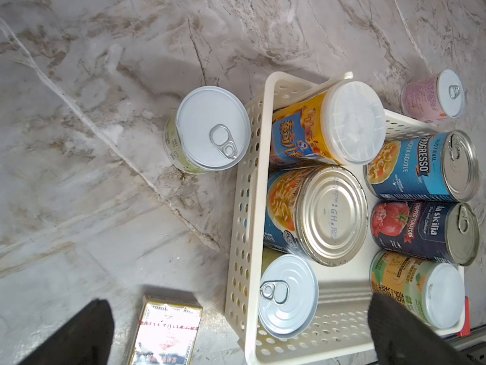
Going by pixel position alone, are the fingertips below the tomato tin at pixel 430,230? Yes.
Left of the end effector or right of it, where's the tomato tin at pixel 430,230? Right.
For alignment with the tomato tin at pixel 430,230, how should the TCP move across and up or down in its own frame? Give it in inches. Right: 9.3 inches, down: 5.4 inches.
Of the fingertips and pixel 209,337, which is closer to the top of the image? The fingertips.
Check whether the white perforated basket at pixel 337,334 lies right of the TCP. Yes.
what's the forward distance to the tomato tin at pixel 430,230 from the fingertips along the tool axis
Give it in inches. 7.8 inches.
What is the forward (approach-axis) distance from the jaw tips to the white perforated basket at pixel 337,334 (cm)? 11.9 centimetres.
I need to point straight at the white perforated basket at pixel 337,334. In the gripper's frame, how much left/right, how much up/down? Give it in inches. Right: 4.2 inches, down: 8.0 inches.
